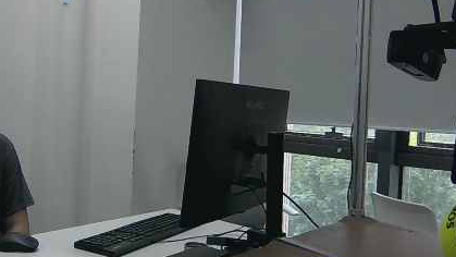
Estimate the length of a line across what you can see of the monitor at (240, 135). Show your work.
Actual size ≈ 31.5 cm
Endpoints: (231, 214), (246, 85)
Size in pixels = √((246 − 231)² + (214 − 85)²) = 130 px
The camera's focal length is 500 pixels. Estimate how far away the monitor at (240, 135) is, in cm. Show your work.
Depth = focal length × actual size ÷ size in pixels = 500 × 31.5 ÷ 130 = 121.2 cm
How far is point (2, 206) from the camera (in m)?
1.571
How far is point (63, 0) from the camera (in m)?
2.613
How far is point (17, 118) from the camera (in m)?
2.558
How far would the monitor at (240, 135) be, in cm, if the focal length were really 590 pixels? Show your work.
Depth = focal length × actual size ÷ size in pixels = 590 × 31.5 ÷ 130 = 143.0 cm
